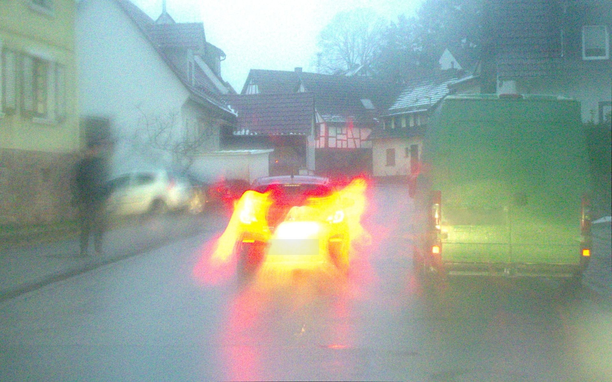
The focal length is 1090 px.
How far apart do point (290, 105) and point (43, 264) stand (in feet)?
145

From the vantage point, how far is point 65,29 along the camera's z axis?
94.1ft

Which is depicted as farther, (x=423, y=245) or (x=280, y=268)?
(x=280, y=268)

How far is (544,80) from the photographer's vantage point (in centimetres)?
3575

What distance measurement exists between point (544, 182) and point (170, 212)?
22128 mm

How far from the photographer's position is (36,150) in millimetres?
26664

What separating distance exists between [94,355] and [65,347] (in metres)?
0.75

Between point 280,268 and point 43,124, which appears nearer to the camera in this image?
point 280,268

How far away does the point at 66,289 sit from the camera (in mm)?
13993

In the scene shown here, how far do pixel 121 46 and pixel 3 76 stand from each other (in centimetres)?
2195

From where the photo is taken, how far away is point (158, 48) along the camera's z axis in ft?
154

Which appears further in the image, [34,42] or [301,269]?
[34,42]

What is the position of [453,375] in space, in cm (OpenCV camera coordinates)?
(115, 143, 837)

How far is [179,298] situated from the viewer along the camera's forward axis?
1305cm

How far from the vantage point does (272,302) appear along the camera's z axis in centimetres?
1474

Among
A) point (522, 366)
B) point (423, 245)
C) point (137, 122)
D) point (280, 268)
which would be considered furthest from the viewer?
point (137, 122)

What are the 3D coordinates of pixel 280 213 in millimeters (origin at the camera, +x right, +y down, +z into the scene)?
(-313, 359, 14749)

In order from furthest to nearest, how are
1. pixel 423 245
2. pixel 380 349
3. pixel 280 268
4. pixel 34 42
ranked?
pixel 34 42 → pixel 280 268 → pixel 423 245 → pixel 380 349

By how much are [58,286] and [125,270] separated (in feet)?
8.93

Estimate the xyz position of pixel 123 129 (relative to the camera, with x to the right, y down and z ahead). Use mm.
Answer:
(-7765, -2483, 46970)

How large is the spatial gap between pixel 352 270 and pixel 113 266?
15.2 feet

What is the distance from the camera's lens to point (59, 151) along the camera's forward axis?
92.2ft

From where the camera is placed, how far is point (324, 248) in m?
14.7
